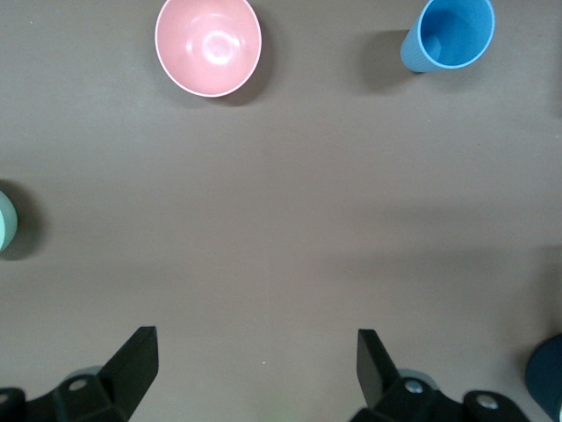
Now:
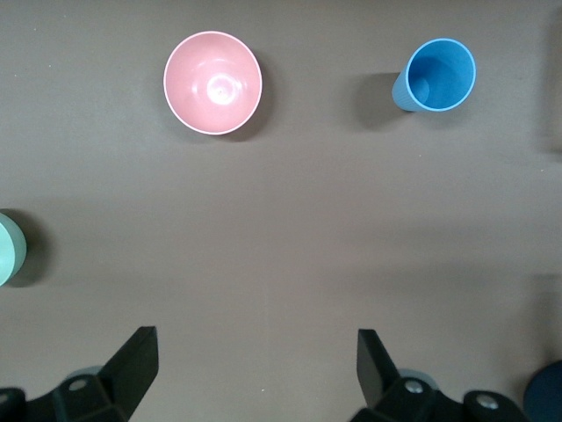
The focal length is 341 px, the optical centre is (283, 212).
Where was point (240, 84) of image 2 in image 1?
[237, 42]
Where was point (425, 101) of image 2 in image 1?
[437, 58]
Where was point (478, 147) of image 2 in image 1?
[490, 111]
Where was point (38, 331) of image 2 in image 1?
[33, 304]
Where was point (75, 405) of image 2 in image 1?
on the gripper
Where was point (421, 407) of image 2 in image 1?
on the gripper
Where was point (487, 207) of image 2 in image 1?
[498, 175]
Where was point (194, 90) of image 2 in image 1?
[188, 48]
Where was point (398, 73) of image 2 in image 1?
[407, 30]
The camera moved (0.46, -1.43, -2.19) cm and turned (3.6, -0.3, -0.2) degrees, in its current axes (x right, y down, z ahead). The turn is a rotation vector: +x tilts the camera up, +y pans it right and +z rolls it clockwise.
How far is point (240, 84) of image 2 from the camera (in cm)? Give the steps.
In image 1: (237, 42)
Lens distortion: small
With the camera's turn undone = (237, 42) rotated by (-3.6, 0.3, 0.2) degrees = (241, 68)
Disparity in y = 68 − 84 = -16 px
Pixels from centre = 68 − 212 = -144 px
Depth = (focal length × move down − pixels from centre × move ahead) / disparity = (341 × (-1.43) − (-144) × (-2.19)) / (-16) = (-487.63 − 315.36) / (-16) = -802.99 / (-16) = 50.2 cm
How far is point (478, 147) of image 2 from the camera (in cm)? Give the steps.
In image 1: (490, 111)
Lens distortion: small
With the camera's turn undone = (490, 111) rotated by (-3.6, 0.3, 0.2) degrees = (489, 134)
Disparity in y = 134 − 147 = -13 px
Pixels from centre = 134 − 212 = -78 px
Depth = (focal length × move down − pixels from centre × move ahead) / disparity = (341 × (-1.43) − (-78) × (-2.19)) / (-13) = (-487.63 − 170.82) / (-13) = -658.45 / (-13) = 50.7 cm
